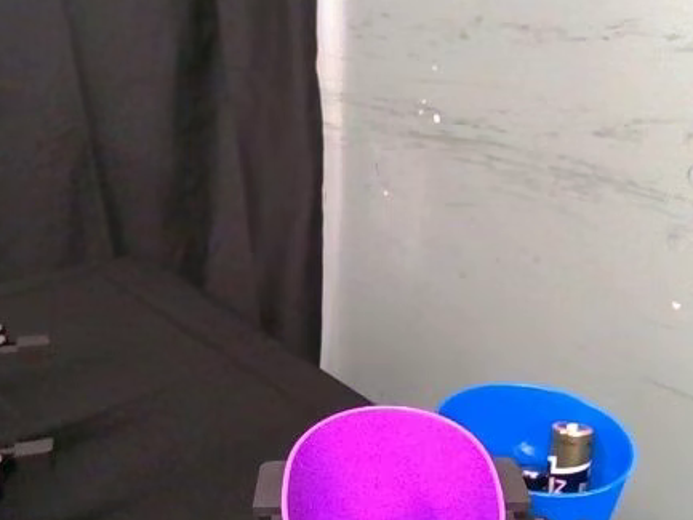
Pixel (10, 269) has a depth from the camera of 77.5 cm.
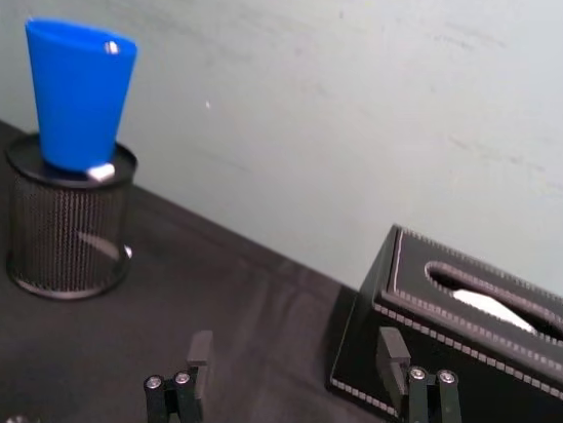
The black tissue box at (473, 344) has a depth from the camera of 24.8 cm.
